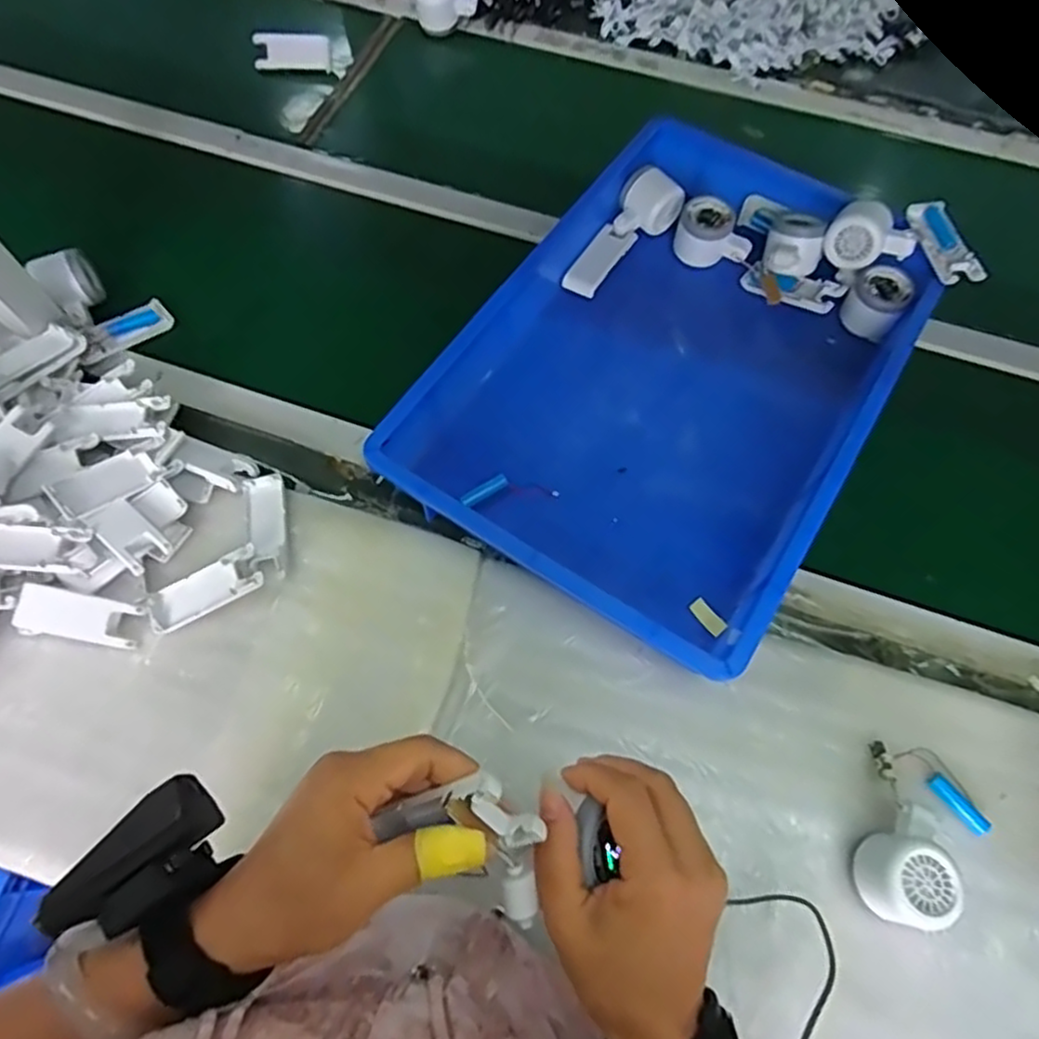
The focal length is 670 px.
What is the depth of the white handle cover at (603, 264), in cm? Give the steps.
Opposite edges: (631, 231), (580, 296)
True size ~ 9.4 cm
Apparent size = sqrt((631 - 580)**2 + (296 - 231)**2) = 83 px
Distance = focal length * true size / apparent size = 670 * 9.4 / 83 = 75.9 cm
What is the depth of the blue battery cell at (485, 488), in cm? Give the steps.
Opposite edges: (462, 504), (507, 478)
True size ~ 4.9 cm
Apparent size = sqrt((507 - 462)**2 + (504 - 478)**2) = 52 px
Distance = focal length * true size / apparent size = 670 * 4.9 / 52 = 63.1 cm
